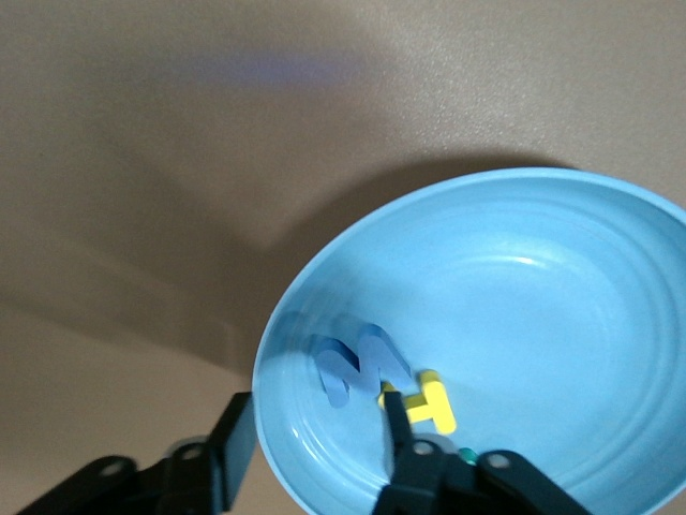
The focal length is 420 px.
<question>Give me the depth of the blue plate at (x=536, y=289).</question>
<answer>I'd say 17.0cm.</answer>
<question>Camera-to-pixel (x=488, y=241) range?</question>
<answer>Depth: 16.2cm.</answer>
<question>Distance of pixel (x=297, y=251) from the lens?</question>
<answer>Approximately 16.7cm.</answer>
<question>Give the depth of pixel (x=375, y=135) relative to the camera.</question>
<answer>It's roughly 15.0cm from the lens.</answer>
